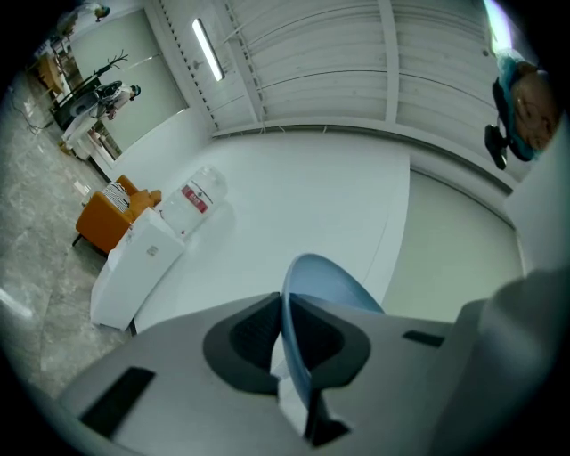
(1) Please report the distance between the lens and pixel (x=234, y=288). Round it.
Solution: 0.6m
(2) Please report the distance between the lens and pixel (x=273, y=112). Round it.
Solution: 1.8m
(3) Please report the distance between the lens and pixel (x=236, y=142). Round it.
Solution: 2.0m
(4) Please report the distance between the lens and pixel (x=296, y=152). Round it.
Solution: 1.2m
